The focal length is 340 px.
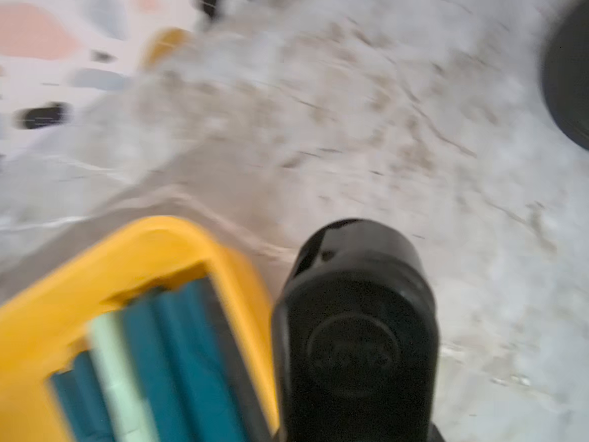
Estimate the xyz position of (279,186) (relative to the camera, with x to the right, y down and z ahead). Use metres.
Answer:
(-0.010, -0.024, 0.278)

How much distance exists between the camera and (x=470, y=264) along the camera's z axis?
211 mm

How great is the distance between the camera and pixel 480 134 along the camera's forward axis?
22.2 centimetres

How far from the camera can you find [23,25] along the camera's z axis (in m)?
0.32

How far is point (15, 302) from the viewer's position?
26.2cm

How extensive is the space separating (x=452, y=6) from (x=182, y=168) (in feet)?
0.81

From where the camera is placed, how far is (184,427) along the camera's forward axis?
242 millimetres

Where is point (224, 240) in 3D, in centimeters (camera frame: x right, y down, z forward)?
(-5.4, 1.6, 29.1)

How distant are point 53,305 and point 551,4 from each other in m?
0.40

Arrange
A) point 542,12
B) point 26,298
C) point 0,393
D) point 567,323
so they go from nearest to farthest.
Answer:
1. point 567,323
2. point 542,12
3. point 26,298
4. point 0,393

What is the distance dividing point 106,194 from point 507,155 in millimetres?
339

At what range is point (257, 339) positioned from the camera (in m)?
0.19

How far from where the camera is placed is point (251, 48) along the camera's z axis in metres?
0.31

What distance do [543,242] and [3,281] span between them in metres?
0.48

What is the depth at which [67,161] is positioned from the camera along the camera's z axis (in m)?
0.37

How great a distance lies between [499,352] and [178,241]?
0.22 meters

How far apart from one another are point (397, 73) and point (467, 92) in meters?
0.05

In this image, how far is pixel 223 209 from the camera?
296mm

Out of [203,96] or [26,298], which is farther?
[203,96]

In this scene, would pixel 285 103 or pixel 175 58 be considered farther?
pixel 175 58

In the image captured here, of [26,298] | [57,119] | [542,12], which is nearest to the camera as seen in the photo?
[542,12]

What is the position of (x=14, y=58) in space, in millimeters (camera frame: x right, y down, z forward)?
(-223, -121, 336)
